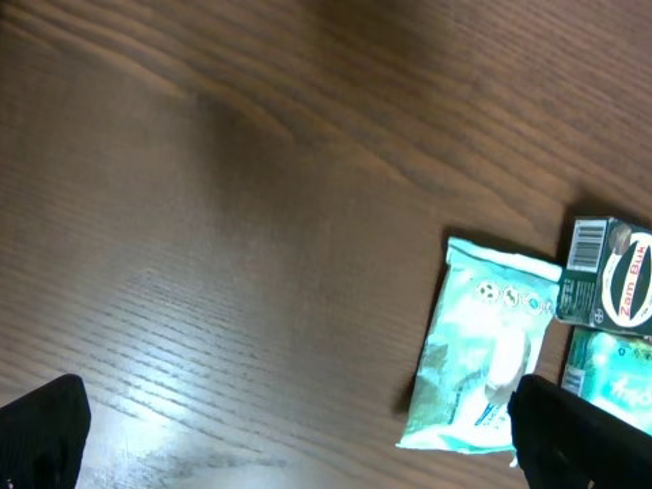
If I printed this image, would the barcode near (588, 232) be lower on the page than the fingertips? No.
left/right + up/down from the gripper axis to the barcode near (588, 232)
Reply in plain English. To center the barcode near (588, 232) on the tool axis, the gripper moves 17.3 centimeters to the right and 3.5 centimeters down.
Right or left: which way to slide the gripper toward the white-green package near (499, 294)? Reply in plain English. Compared with the jaws, the white-green package near (499, 294) is off to the right.
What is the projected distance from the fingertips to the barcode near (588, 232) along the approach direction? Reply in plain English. Along the gripper's pointing direction, the barcode near (588, 232) lies ahead of the fingertips by 16.5 centimeters.
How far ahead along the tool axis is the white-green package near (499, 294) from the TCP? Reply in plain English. Depth-wise, along the approach, the white-green package near (499, 294) lies in front of the fingers by 13.8 centimeters.
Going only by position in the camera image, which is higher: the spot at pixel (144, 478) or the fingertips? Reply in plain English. The fingertips are higher in the camera image.
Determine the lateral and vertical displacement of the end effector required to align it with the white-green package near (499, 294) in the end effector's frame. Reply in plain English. In the end effector's frame, pointing the fingers straight at the white-green package near (499, 294) calls for a shift of 11.4 centimeters to the right and 6.0 centimeters down.
